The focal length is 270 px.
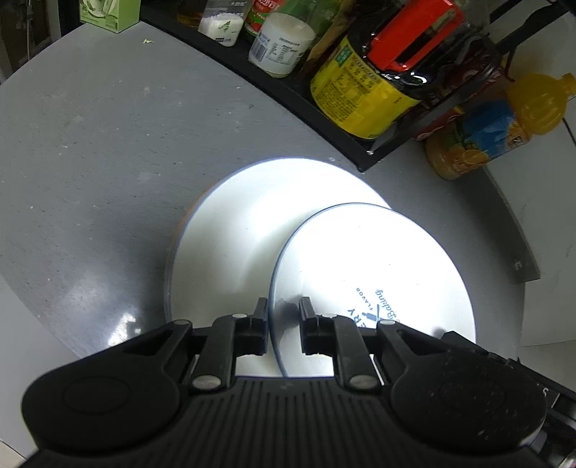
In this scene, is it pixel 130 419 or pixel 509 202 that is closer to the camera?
pixel 130 419

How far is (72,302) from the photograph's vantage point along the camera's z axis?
135 mm

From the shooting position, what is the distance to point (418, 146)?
34.3 centimetres

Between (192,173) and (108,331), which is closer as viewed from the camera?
(108,331)

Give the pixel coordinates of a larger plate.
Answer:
(234,234)

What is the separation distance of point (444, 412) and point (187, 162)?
21.4 centimetres

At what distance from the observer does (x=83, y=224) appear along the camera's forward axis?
0.493ft

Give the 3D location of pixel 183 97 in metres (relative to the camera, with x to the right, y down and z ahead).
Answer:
(-0.094, -0.130, 0.206)

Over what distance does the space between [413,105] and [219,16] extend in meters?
0.210

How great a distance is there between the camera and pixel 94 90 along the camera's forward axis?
0.170 m

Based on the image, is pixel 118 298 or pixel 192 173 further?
pixel 192 173

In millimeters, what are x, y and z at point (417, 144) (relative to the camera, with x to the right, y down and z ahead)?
(195, -140, 343)

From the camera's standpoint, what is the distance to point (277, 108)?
247 millimetres

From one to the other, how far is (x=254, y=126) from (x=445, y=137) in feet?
0.869

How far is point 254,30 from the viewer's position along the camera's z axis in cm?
22.5

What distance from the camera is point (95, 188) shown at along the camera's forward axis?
0.159 meters

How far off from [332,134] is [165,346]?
0.239 meters

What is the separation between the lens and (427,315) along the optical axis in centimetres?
18.0
